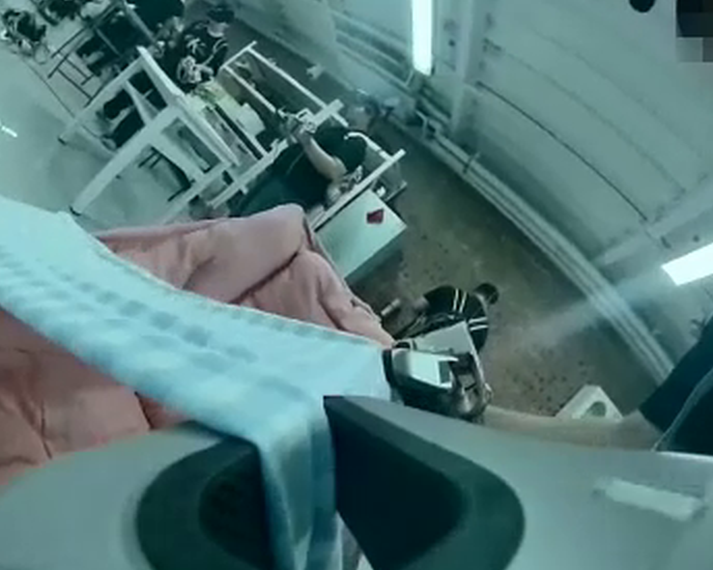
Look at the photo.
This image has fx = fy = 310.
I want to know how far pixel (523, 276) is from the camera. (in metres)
~3.15 meters

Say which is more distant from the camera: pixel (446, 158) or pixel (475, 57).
pixel (446, 158)

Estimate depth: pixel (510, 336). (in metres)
~3.05 meters

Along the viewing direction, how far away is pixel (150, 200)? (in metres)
~2.12 meters

